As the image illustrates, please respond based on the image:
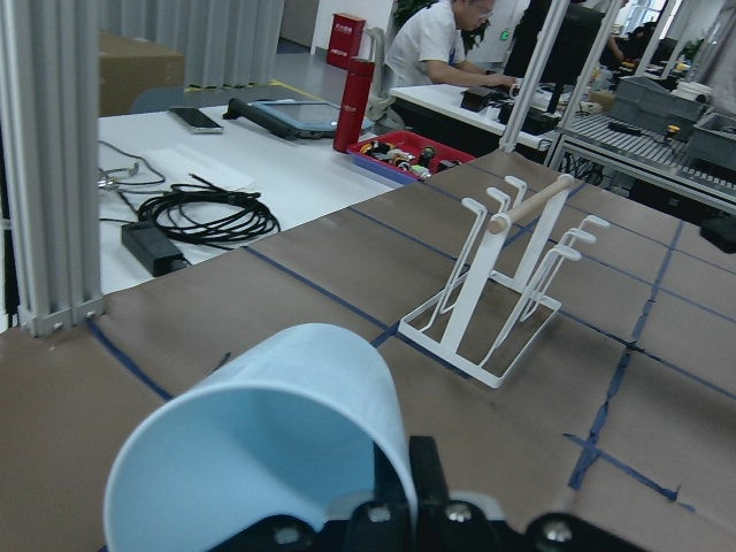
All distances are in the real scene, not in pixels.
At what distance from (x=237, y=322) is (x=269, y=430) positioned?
38.1cm

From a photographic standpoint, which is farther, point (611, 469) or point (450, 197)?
point (450, 197)

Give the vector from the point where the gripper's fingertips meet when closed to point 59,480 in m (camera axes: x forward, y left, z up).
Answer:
(0.214, 0.232, -0.085)

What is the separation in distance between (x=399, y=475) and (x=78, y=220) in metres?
0.426

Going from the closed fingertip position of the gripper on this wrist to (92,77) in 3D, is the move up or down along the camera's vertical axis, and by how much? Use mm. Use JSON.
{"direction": "up", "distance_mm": 211}

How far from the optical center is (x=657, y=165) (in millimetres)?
1656

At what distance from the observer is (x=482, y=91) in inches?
85.35

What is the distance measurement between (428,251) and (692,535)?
48.7cm

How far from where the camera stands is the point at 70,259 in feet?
1.531

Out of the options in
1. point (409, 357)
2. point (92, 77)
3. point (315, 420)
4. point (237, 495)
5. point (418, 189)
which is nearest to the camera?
point (237, 495)

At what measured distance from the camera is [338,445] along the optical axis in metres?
0.205

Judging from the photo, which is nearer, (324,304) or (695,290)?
(324,304)

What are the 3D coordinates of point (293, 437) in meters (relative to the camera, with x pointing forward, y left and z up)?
(0.206, 0.030, -0.062)

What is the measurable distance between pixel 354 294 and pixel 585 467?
1.047 ft

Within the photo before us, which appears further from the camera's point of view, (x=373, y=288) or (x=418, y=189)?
(x=418, y=189)

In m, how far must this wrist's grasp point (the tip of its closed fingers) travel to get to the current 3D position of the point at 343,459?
0.047

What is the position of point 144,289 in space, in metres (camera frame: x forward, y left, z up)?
(0.579, 0.246, -0.012)

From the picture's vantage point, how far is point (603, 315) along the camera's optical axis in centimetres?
76.8

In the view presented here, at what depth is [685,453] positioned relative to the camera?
1.810ft

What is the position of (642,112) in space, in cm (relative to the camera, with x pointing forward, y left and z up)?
(201.9, -102.9, 63.0)

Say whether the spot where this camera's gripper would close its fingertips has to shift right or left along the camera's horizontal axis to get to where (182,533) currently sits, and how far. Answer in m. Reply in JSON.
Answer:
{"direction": "left", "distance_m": 0.067}

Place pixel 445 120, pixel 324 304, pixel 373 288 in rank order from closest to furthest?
pixel 324 304 → pixel 373 288 → pixel 445 120

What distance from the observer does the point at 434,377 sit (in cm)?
56.4

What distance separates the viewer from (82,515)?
35.7 cm

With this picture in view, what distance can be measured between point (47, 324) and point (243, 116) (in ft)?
3.458

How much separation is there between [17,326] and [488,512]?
19.53 inches

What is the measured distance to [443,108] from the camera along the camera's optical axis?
2.080 metres
